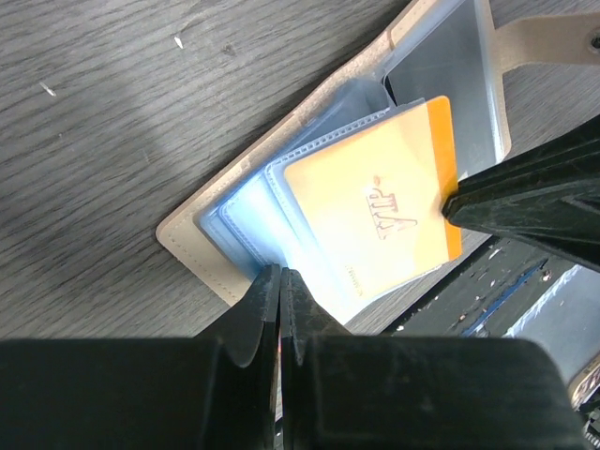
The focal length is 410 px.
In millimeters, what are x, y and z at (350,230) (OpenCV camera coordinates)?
(18, 2, 146)

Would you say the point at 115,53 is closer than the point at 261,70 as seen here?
Yes

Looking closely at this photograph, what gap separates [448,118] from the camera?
0.425 feet

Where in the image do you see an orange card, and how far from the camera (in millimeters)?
[370, 211], 143 millimeters

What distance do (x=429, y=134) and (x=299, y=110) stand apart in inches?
1.68

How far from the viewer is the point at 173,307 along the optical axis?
13.7 cm

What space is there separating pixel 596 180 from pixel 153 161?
130 mm

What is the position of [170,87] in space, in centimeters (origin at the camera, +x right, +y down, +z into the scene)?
(-3.6, -3.8, 10.9)

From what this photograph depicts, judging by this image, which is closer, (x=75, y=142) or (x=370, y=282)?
(x=75, y=142)

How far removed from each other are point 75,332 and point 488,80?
0.189m

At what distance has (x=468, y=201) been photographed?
0.144 meters

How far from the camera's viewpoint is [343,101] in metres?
0.136

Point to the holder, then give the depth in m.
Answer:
(262,214), 0.133 m

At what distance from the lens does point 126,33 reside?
9.8 cm

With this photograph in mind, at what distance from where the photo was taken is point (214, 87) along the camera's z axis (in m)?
0.117

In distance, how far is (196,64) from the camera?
0.365ft

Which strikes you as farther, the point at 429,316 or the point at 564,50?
the point at 429,316

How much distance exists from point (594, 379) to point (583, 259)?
2.002 ft

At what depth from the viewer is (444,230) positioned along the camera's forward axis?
0.526ft
